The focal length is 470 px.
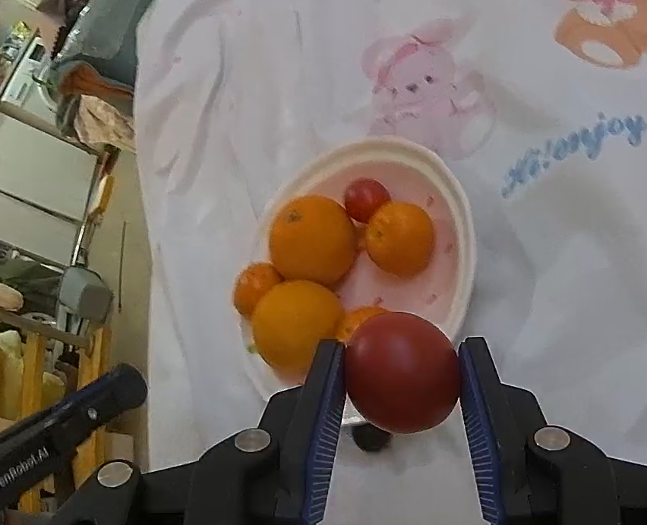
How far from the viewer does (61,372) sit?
1892mm

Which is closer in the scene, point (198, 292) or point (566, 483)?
point (566, 483)

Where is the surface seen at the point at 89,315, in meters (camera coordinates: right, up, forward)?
(-1.012, -0.233, 1.825)

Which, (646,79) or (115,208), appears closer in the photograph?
(646,79)

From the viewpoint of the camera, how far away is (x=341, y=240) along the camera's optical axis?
12.15 inches

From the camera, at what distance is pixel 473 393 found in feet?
0.305

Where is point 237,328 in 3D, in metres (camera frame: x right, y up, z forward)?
(-0.070, -0.053, 0.373)

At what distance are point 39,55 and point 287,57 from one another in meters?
2.767

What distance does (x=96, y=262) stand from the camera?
2.169 m

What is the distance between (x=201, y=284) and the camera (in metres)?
0.408

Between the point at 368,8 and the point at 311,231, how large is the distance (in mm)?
245

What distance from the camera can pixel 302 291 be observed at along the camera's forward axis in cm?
29.0

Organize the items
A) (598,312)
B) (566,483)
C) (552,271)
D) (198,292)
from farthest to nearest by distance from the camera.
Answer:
1. (198,292)
2. (552,271)
3. (598,312)
4. (566,483)

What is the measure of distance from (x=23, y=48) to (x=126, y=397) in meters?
3.071

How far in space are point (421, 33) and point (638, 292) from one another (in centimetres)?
26.7

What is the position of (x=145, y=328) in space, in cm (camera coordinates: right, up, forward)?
(-64.0, -23.6, 158.1)

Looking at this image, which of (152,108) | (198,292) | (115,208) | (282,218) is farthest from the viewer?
(115,208)

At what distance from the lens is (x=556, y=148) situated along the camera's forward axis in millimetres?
229

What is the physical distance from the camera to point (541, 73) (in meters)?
0.248

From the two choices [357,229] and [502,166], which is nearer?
[502,166]

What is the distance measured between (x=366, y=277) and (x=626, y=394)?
0.609 feet

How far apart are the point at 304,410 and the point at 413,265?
0.201m

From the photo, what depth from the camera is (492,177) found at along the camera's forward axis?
265mm
